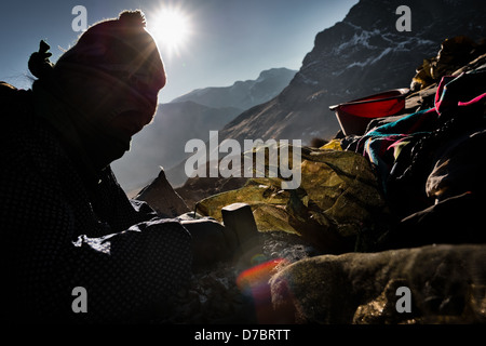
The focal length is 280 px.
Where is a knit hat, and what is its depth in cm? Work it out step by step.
Pixel: (100, 87)
Edge pixels: (68, 145), (140, 12)
Apparent size = √((140 - 68)² + (145 - 12)²) = 151 px
Real size ≈ 31.9 cm
Distance = focal length · real size / apparent size = 280 · 31.9 / 151 = 59.2 cm
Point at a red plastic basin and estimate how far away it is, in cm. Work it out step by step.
Pixel: (369, 109)
Edge pixels: (339, 121), (408, 91)
Apparent size = √((408 - 339)² + (121 - 91)²) = 75 px
Real size ≈ 36.0 cm
Distance = focal length · real size / apparent size = 280 · 36.0 / 75 = 134.4 cm
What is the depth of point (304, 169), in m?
0.621
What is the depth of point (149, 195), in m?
1.286
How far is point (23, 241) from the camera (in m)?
0.418
